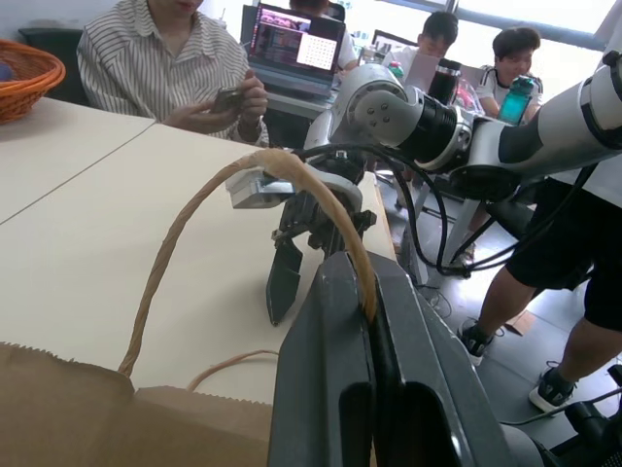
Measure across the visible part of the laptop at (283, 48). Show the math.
Physical size ≈ 27.0 cm
Opposite edges: (251, 42), (336, 60)
Size in the image = sqrt((336 - 251)^2 + (60 - 42)^2) = 87 px
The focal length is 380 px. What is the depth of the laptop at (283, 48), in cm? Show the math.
Distance from the camera = focal length * physical size / size in the image = 380 * 27.0 / 87 = 117.9 cm
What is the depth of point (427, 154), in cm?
37.1
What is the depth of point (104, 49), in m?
0.85
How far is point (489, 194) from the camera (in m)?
0.38
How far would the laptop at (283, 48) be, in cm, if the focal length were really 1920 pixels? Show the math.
Distance from the camera = focal length * physical size / size in the image = 1920 * 27.0 / 87 = 595.9 cm
